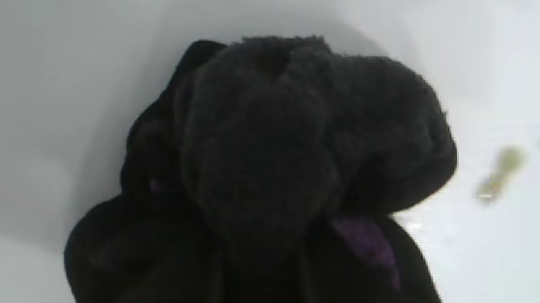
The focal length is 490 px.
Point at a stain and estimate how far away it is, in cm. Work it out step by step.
Pixel: (511, 157)
Edge pixels: (482, 202), (518, 148)
Size in pixels = sqrt((518 - 482)^2 + (202 - 148)^2) = 65 px
Actual size: about 1.9 cm
Distance = focal length * actual size / size in pixels = 490 * 1.9 / 65 = 14.3 cm
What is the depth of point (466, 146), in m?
0.147
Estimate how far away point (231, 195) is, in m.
0.106
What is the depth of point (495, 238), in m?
0.152
